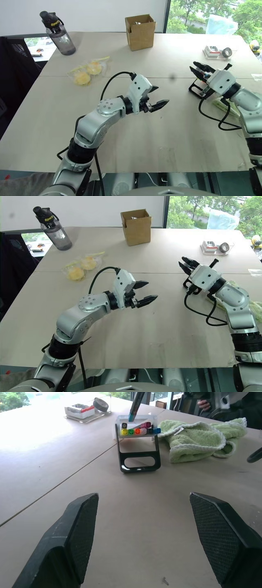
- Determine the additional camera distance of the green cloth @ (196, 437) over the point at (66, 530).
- 28.6 centimeters
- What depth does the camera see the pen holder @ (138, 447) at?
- 36.9 centimeters
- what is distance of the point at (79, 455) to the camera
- 33.2 centimeters
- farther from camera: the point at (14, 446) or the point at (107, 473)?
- The point at (14, 446)
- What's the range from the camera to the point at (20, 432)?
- 39.4 centimeters
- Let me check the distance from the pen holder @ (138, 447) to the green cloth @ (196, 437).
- 12.6 centimeters
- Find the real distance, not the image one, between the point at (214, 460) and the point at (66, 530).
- 36.6 centimeters
